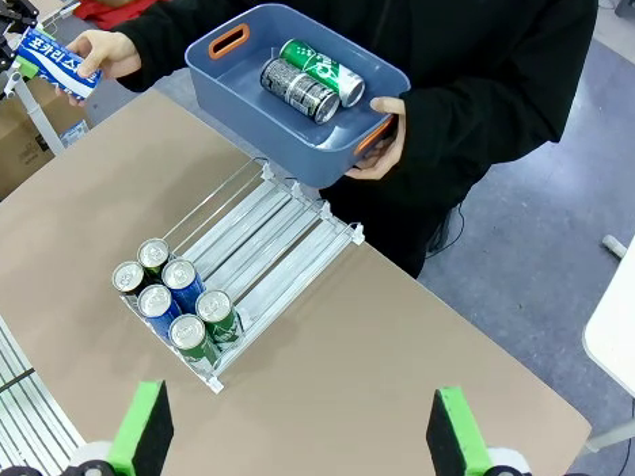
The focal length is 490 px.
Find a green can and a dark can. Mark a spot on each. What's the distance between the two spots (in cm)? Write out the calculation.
Green can: pixel (300, 54), depth ≈ 67.5 cm
Dark can: pixel (307, 95), depth ≈ 65.0 cm
Difference in the image plane ≈ 7.5 cm
Depth difference = 67.5 − 65.0 = 2.5 cm
Distance = √(difference in the image plane² + depth difference²) = √(7.5² + 2.5²) = 7.9 cm
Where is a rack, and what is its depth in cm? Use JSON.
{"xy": [258, 240], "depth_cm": 88.5}
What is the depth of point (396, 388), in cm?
74.4
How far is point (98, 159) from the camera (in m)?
1.02
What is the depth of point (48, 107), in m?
1.89
